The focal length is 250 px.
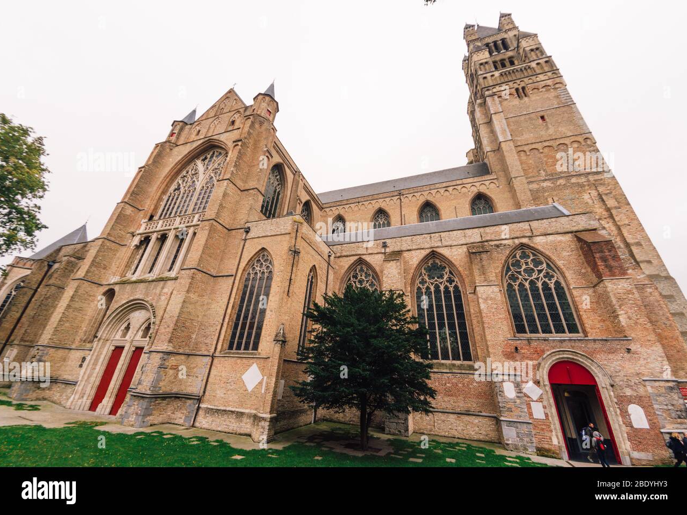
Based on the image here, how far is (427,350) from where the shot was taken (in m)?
8.56

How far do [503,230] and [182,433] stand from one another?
1640cm

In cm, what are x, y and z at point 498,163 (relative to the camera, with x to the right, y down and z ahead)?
(1325, -800, 2121)

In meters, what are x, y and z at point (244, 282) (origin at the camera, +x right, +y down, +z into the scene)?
(-4.85, 1.24, 12.16)

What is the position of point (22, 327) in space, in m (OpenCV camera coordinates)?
(-22.32, 4.92, 17.41)

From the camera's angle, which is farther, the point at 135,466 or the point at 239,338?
the point at 239,338

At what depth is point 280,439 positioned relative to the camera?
348 inches

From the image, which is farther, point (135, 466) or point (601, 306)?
point (601, 306)

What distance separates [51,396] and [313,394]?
1367 cm

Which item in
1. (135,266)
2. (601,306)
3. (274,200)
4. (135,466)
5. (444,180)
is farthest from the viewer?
(444,180)

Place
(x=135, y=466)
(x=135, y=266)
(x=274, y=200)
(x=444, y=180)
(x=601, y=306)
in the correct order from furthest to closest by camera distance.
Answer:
1. (x=444, y=180)
2. (x=274, y=200)
3. (x=135, y=266)
4. (x=601, y=306)
5. (x=135, y=466)

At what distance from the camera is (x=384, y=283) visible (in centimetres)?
1293

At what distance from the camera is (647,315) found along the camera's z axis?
11721 mm

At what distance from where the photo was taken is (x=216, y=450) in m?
7.06

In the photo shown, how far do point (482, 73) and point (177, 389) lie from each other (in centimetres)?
3560

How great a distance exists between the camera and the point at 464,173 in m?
23.9

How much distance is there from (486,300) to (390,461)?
7558mm

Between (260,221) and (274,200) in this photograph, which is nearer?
(260,221)

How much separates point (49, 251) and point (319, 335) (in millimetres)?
28930

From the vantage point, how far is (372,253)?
15078mm

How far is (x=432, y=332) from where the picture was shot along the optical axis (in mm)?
12298

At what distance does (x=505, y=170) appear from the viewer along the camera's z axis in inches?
800
